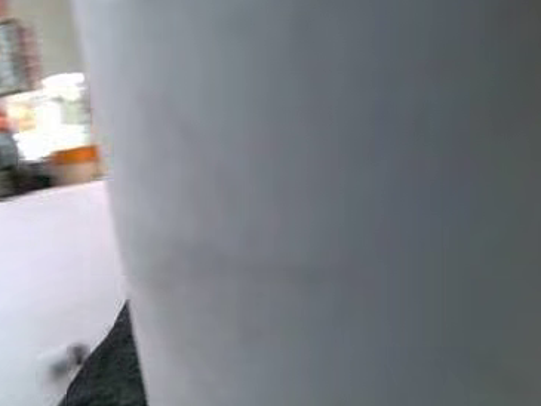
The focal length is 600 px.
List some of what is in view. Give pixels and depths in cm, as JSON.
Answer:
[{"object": "leg", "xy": [399, 214], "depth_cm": 4.3}]

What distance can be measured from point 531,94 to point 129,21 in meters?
0.030

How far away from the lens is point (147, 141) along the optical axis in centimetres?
4.9

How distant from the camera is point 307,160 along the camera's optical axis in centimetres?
4.4

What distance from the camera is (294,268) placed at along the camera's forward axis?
0.047 metres

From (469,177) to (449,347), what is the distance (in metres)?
0.015

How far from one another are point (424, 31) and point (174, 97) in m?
0.019

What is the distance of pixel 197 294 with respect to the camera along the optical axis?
0.170 ft

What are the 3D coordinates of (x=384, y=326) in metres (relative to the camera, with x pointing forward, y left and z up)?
(0.047, -0.009, -0.010)

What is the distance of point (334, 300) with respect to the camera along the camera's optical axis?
1.84 inches

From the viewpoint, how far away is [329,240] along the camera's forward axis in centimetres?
4.5

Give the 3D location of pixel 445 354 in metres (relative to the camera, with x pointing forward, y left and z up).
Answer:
(0.048, -0.014, -0.012)

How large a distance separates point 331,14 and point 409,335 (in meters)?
0.025

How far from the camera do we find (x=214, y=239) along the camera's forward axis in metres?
0.048

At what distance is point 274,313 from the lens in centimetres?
4.9
